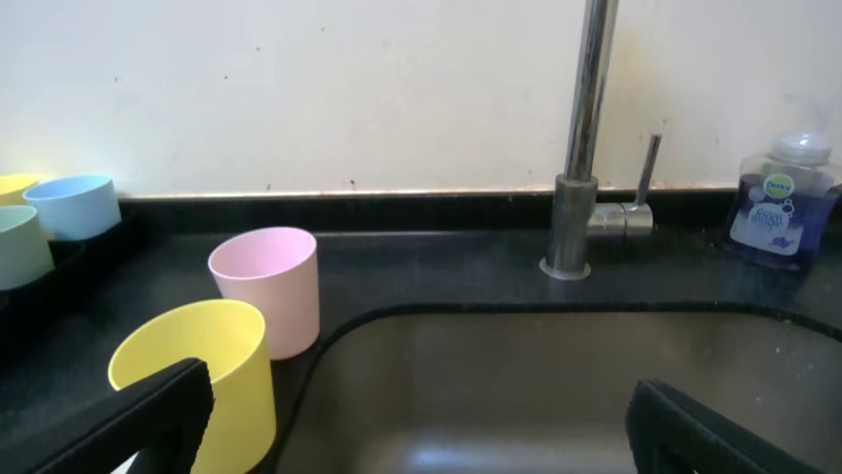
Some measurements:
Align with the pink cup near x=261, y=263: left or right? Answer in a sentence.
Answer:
To center on the pink cup near x=261, y=263, the arm must translate left.
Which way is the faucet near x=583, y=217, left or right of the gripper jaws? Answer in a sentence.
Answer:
Relative to my fingers, the faucet near x=583, y=217 is on my right.
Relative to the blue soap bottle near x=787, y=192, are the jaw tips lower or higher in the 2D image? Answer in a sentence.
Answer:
The jaw tips are lower in the 2D image.
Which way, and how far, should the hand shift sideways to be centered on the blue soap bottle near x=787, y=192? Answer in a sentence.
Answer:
To line the gripper up with the blue soap bottle near x=787, y=192, it needs to move 32.2 centimeters right.
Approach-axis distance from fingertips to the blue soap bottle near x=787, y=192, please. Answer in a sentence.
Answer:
The remaining forward travel before the fingers are even with the blue soap bottle near x=787, y=192 is 29.2 centimeters.
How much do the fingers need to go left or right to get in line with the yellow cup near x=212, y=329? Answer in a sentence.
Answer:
To line the gripper up with the yellow cup near x=212, y=329, it needs to move 13.1 centimeters left.
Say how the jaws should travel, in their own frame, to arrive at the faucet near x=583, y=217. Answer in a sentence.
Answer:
Move the gripper 13.7 centimeters right, 8.2 centimeters down and 26.9 centimeters forward.
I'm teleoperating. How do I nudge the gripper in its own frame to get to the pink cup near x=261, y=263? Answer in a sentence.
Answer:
Move the gripper 12.9 centimeters left, 10.0 centimeters down and 21.8 centimeters forward.
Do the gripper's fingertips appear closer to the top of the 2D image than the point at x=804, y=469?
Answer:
Yes.
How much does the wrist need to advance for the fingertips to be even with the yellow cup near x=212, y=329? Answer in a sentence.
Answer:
The approach-axis offset between the TCP and the yellow cup near x=212, y=329 is 13.7 centimeters.
